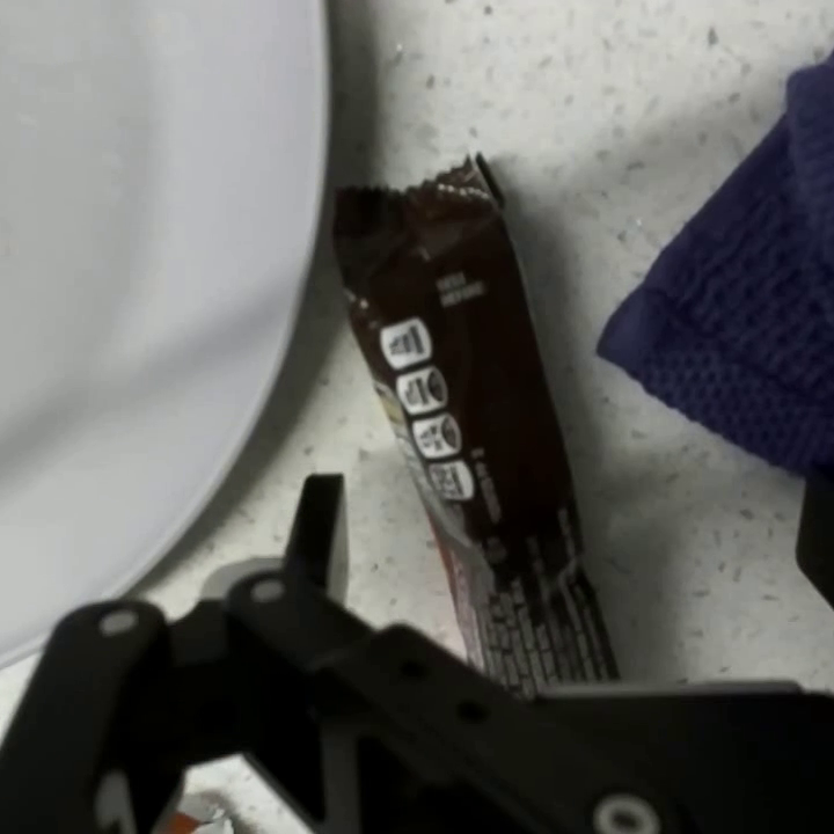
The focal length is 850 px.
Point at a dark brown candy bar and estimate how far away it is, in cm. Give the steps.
Position in the image: (431, 270)
Edges: (403, 452), (555, 414)
Span in pixels = sqrt((555 - 403)^2 + (452 - 414)^2) = 157 px
Physical span: about 2.8 cm
Distance from the camera = focal length * physical span / span in pixels = 850 * 2.8 / 157 = 15.2 cm
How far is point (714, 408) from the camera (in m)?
0.17
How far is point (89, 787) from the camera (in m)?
0.08
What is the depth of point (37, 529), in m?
0.18
